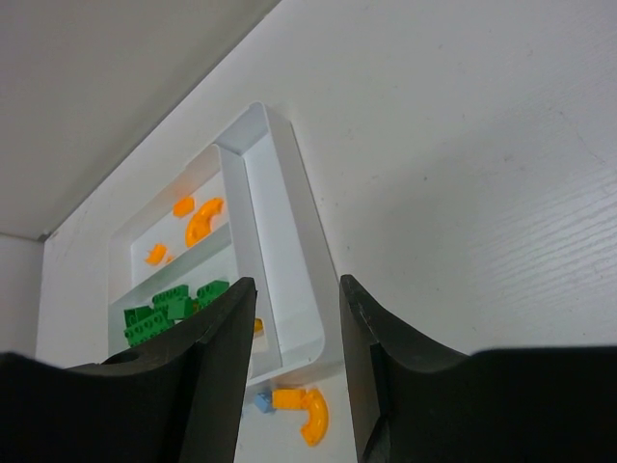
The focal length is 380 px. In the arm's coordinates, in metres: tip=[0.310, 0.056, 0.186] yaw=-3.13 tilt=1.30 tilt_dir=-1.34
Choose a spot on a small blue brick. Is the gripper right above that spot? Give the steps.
Small blue brick: pixel (262, 400)
Spot straight below the gripper: (449, 321)
Offset right in the image ≈ -0.171 m
Offset up in the image ≈ -0.056 m
Image right, in the arm's axes = (cos(yaw), sin(yaw)) = (cos(-3.13), sin(-3.13)) = (-1.000, -0.012)
Image up, in the arm's axes = (-sin(yaw), cos(yaw)) = (0.012, -1.000)
Move = offset right × image right + offset up × image up = -0.171 × (-1.000, -0.012) + (-0.056) × (0.012, -1.000) = (0.170, 0.058) m
Target = tip + move = (0.310, 0.056) + (0.170, 0.058) = (0.480, 0.114) m
Distance to move = √(0.170² + 0.058²) = 0.180 m
Lined up (within 0.02 m)? 0.180 ≥ 0.02, so no
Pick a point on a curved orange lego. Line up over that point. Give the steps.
Curved orange lego: pixel (157, 253)
Spot straight below the gripper: (449, 321)
Offset right in the image ≈ -0.374 m
Offset up in the image ≈ 0.121 m
Image right, in the arm's axes = (cos(yaw), sin(yaw)) = (cos(-3.13), sin(-3.13)) = (-1.000, -0.012)
Image up, in the arm's axes = (-sin(yaw), cos(yaw)) = (0.012, -1.000)
Move = offset right × image right + offset up × image up = -0.374 × (-1.000, -0.012) + 0.121 × (0.012, -1.000) = (0.375, -0.117) m
Target = tip + move = (0.310, 0.056) + (0.375, -0.117) = (0.685, -0.061) m
Distance to move = √(0.375² + (-0.117)²) = 0.393 m
Lined up before moving (within 0.02 m)? 0.393 ≥ 0.02, so no
